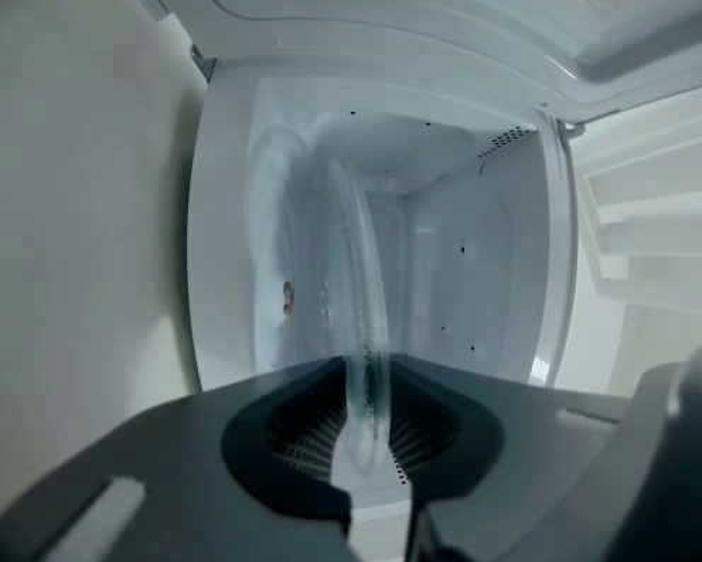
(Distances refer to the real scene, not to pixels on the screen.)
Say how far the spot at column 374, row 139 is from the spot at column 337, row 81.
8.9 cm
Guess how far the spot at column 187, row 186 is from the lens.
9.9 cm
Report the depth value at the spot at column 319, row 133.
14.6 cm
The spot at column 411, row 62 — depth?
7.0 cm
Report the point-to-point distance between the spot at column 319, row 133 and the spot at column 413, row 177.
15.0 cm
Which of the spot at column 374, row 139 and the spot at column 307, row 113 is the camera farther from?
The spot at column 374, row 139
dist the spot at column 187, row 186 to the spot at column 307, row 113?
8.6 cm
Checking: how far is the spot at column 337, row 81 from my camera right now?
8.2 cm
